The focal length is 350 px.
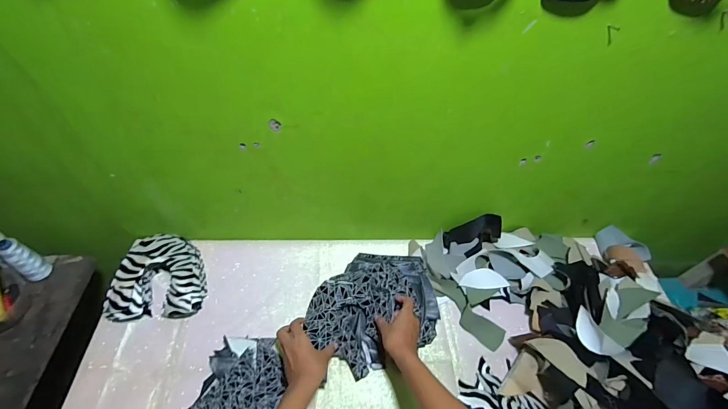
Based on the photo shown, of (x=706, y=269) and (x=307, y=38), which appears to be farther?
(x=706, y=269)

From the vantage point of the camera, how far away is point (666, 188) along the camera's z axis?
76.4 cm

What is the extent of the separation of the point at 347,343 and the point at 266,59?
51.2 centimetres

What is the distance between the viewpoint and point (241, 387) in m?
0.60

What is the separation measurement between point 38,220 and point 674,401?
4.082ft

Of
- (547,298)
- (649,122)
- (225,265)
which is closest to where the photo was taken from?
(649,122)

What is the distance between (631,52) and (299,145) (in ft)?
1.73

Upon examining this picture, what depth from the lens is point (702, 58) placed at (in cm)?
52.8

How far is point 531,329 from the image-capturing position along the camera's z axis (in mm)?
710

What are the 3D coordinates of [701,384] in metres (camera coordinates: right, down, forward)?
(0.516, 0.276, 0.537)

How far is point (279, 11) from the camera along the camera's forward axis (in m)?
0.45

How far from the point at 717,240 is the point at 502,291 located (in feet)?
2.16

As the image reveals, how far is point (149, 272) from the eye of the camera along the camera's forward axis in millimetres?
741

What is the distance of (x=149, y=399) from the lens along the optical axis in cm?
61.9

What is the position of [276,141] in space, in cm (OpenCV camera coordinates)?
(-15.4, -11.0, 61.4)

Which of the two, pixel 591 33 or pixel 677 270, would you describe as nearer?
pixel 591 33

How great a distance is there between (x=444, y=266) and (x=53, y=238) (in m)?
0.89

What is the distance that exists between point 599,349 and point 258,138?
691 millimetres

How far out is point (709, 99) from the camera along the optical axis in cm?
59.9

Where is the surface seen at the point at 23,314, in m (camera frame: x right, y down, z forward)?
(-0.680, 0.220, 0.699)

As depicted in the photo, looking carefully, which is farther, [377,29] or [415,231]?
[415,231]

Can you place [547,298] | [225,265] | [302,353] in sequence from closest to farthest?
[302,353] < [547,298] < [225,265]

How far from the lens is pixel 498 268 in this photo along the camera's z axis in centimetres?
77.0
